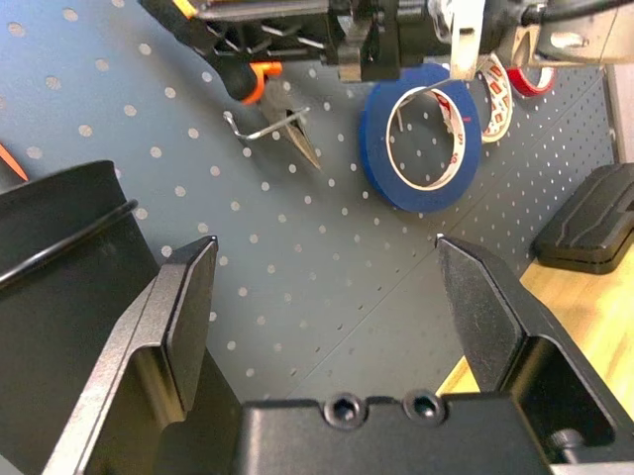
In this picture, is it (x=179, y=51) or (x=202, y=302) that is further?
(x=179, y=51)

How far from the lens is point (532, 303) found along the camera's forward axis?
0.090 metres

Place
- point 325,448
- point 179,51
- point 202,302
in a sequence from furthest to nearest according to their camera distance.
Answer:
1. point 179,51
2. point 202,302
3. point 325,448

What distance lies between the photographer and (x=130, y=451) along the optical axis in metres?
0.071

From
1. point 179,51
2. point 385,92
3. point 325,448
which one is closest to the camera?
point 325,448

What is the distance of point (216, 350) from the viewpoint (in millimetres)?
266

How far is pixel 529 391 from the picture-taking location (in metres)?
0.087

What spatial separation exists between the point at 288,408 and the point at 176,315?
1.41 inches

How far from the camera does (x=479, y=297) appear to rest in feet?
0.337

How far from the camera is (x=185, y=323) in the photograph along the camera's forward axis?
0.091 m

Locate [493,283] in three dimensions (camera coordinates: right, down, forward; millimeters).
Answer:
(45, 11, 98)

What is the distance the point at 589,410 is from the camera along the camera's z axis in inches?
2.79

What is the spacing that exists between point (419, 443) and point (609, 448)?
3.4 centimetres

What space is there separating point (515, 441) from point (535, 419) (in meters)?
0.034

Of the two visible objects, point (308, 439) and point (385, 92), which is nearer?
point (308, 439)

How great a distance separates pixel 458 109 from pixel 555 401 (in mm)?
357

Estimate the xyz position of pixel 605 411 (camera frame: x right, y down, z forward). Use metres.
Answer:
(0.051, 0.030, 0.068)

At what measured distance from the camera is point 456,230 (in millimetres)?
416

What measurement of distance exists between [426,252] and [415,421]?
34.0 centimetres

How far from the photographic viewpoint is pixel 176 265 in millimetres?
100

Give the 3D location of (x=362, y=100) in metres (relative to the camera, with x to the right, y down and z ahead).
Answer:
(0.038, -0.116, 0.325)

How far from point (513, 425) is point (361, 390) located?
11.89 inches
